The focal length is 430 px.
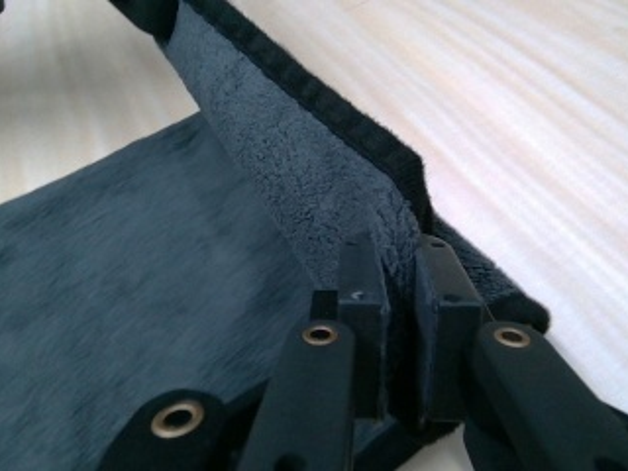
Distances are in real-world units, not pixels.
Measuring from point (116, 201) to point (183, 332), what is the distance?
8.2 cm

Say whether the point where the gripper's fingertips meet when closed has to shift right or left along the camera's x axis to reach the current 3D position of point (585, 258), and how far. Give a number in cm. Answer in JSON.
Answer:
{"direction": "right", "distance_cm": 8.4}

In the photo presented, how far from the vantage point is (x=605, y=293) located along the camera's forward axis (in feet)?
0.467

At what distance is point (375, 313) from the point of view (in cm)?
7.3

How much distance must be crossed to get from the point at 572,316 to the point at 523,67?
139 mm

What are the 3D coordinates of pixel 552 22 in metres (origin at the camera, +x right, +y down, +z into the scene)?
(0.135, -0.121, 0.229)

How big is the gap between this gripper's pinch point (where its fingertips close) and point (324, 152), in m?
0.035

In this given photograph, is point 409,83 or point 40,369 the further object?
point 409,83

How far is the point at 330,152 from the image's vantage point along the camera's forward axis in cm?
11.3

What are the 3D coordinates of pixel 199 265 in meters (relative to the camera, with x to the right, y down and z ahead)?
(-0.046, 0.012, 0.178)

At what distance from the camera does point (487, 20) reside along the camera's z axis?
241mm

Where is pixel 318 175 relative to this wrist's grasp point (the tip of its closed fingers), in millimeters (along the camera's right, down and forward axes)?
(-16, -25, 5)

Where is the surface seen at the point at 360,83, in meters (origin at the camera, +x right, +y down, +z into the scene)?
(0.026, -0.083, 0.232)

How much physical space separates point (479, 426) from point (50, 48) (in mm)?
374

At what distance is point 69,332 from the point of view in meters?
0.174

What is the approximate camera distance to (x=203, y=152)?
216 millimetres

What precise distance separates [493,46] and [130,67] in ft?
0.740

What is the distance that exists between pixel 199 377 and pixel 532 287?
12.2 centimetres

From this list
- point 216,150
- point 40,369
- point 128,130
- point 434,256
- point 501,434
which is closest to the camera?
point 501,434

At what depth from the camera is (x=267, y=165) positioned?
5.35 inches

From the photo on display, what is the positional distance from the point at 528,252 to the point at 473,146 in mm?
59

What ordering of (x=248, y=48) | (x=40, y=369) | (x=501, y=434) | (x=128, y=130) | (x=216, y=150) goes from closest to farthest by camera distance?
(x=501, y=434)
(x=248, y=48)
(x=40, y=369)
(x=216, y=150)
(x=128, y=130)

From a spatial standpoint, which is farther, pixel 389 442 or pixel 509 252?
pixel 509 252

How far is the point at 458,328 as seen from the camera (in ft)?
0.234

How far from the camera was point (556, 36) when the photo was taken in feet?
0.728

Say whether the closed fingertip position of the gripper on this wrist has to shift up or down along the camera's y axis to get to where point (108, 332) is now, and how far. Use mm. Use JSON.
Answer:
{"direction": "down", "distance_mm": 29}
